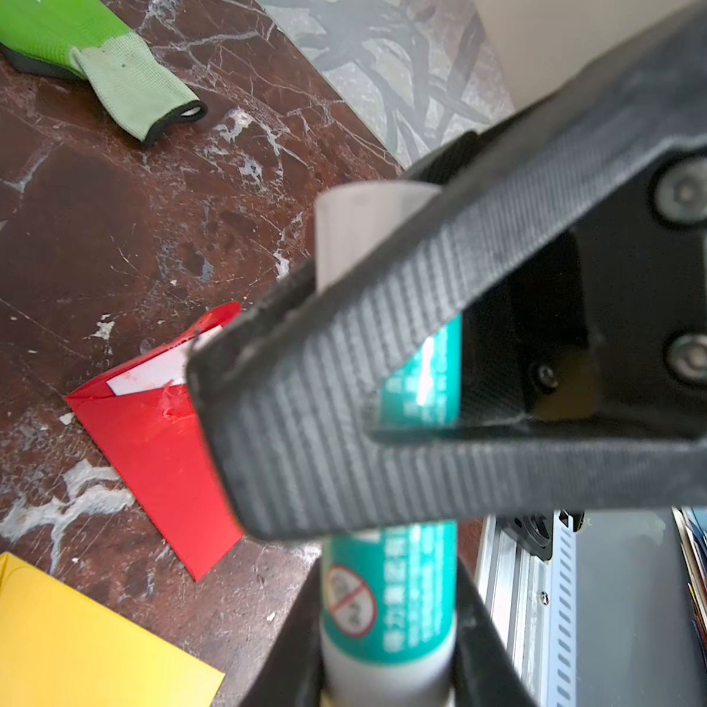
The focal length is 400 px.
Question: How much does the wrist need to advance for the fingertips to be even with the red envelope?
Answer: 4.4 inches

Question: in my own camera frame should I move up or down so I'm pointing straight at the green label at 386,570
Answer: Up

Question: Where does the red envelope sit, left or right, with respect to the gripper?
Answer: Left

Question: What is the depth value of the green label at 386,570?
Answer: 2.1 inches

